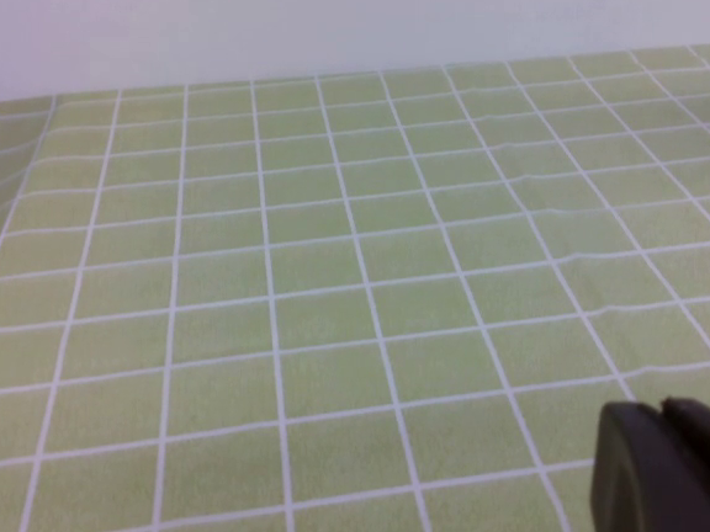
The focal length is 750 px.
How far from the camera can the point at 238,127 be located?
1.867 feet

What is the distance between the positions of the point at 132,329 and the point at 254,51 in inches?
12.11

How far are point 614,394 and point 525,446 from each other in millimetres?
53

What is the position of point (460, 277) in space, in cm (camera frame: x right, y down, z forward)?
(5.9, 0.7, 41.5)

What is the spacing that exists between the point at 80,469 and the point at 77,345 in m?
0.081

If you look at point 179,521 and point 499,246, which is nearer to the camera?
point 179,521

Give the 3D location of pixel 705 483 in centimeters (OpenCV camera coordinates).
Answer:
(4.0, 2.5, 8.6)

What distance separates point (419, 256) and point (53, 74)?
14.53 inches

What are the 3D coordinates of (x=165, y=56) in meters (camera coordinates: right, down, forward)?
(-0.153, -0.171, 0.615)

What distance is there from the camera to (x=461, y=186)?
1.607 ft

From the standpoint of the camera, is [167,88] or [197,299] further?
[167,88]

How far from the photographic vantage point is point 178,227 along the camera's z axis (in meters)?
0.467

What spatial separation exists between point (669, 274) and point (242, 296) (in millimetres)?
234

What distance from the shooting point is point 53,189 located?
50.9 centimetres

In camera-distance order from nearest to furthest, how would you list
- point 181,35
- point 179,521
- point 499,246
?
1. point 179,521
2. point 499,246
3. point 181,35

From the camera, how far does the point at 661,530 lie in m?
0.077

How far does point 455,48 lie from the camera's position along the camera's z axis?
24.94 inches

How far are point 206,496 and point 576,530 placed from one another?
5.85 inches

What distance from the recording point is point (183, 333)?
1.284 feet

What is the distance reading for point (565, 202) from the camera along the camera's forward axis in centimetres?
46.9

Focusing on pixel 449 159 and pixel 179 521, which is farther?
pixel 449 159

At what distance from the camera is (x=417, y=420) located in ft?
1.108

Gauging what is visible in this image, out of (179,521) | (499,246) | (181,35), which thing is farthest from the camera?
(181,35)
